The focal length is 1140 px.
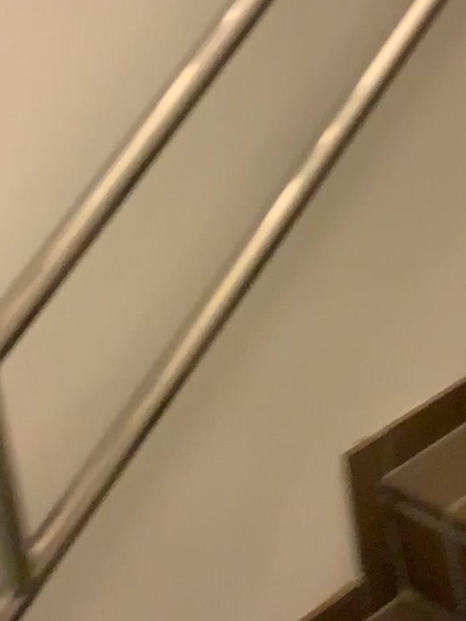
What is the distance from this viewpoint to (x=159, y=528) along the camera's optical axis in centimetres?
122

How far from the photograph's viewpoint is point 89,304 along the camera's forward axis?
3.57ft

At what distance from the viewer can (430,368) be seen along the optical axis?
4.88ft

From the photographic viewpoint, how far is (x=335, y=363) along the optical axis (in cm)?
136

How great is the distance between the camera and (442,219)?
4.70 ft

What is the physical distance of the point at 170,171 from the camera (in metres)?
1.13

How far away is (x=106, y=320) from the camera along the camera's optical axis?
3.64 ft

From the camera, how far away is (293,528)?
1.38 metres

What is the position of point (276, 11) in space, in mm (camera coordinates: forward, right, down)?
(1161, 45, -308)

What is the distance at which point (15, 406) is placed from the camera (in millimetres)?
1067

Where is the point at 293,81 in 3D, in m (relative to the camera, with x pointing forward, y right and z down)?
(1.19, 0.06, -0.24)
